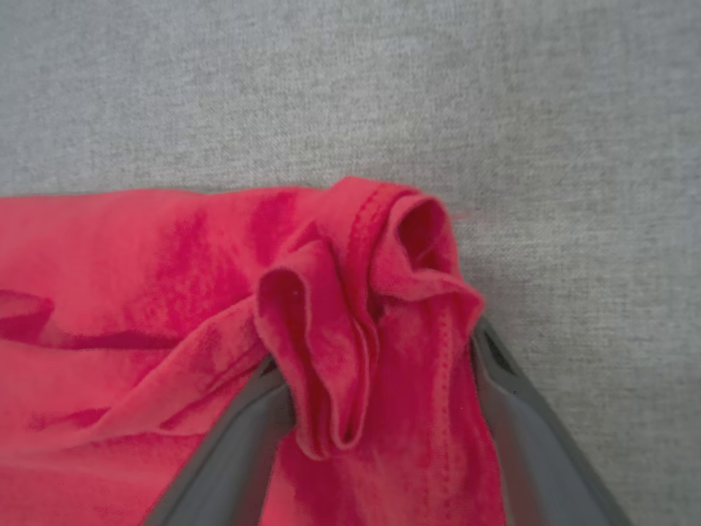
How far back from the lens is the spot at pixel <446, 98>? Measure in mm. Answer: about 95 millimetres
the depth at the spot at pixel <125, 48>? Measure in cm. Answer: about 12.8 centimetres
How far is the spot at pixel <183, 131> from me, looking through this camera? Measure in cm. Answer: about 11.7 centimetres
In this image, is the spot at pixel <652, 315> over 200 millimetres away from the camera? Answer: no
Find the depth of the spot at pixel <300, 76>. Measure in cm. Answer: about 10.7 centimetres
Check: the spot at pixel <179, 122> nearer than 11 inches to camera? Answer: yes
